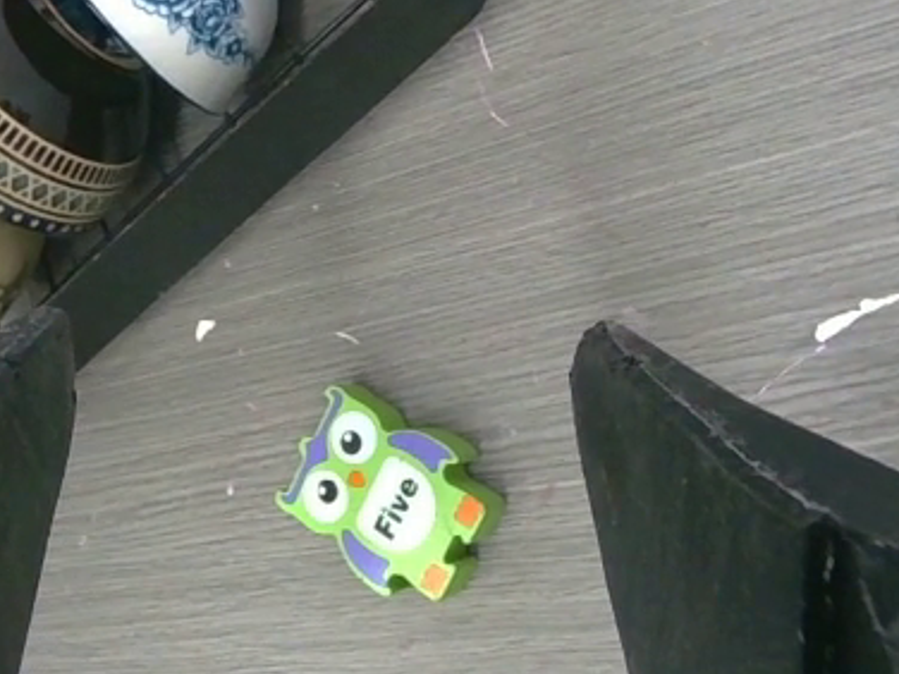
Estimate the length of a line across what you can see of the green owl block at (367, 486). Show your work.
Physical size: about 6.8 cm
Endpoints: (299, 450), (471, 543)
Size in pixels = sqrt((471 - 299)^2 + (543 - 450)^2) = 196 px
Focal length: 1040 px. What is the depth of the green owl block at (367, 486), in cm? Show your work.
Distance = focal length * physical size / size in pixels = 1040 * 6.8 / 196 = 36.1 cm
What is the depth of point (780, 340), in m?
0.304
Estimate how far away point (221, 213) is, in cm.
36.5
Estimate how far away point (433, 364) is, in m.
0.359
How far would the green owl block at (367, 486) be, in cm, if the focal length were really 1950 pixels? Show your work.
Distance = focal length * physical size / size in pixels = 1950 * 6.8 / 196 = 67.7 cm
